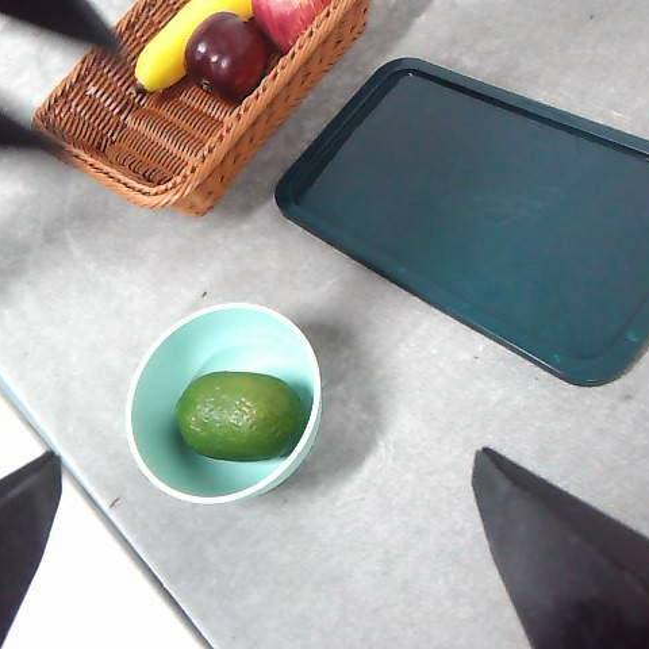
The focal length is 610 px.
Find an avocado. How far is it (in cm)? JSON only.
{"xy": [241, 415], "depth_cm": 34.2}
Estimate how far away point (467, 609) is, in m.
0.31
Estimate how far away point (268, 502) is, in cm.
37.0
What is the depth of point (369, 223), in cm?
42.8
